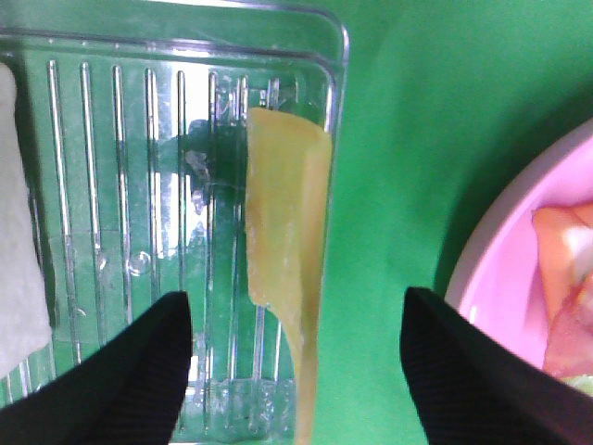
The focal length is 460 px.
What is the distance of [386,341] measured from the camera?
0.208m

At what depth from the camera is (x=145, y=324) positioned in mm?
97

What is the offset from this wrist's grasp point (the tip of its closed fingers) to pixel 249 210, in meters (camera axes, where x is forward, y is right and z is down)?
(0.057, -0.017, -0.028)

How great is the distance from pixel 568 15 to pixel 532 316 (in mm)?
125

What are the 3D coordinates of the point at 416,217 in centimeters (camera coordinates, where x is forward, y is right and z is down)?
(18.9, 5.0, 0.6)

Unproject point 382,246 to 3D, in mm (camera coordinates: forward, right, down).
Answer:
(192, 37, 19)

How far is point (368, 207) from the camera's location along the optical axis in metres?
0.186

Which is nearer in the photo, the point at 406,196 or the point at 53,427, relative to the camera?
the point at 53,427

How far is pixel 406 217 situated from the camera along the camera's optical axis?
0.189 m

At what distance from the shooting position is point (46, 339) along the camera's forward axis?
184mm

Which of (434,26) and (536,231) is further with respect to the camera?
(536,231)

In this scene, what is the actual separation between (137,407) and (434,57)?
14.8 centimetres

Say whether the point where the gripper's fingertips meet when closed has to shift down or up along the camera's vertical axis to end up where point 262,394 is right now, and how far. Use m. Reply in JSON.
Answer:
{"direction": "down", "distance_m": 0.056}

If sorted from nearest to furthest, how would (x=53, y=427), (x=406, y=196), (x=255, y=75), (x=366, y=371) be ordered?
(x=53, y=427)
(x=255, y=75)
(x=406, y=196)
(x=366, y=371)

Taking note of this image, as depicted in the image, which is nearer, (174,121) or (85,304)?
(174,121)

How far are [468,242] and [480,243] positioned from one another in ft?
0.036

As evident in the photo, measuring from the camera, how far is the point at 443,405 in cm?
9.5

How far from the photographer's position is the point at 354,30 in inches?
6.46

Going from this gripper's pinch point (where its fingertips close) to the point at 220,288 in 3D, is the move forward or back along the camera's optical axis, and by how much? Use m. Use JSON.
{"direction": "forward", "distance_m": 0.071}

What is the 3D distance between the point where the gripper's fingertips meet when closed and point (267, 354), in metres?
0.091

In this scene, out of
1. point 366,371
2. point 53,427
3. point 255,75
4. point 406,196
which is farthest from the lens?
point 366,371

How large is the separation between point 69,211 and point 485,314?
0.177 meters

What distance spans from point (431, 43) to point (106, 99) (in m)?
0.119

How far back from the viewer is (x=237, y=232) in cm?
18.4

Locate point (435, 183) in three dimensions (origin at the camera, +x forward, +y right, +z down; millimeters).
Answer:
(185, 57, -8)

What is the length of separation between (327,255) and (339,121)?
56mm

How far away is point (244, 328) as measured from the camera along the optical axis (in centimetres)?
19.8
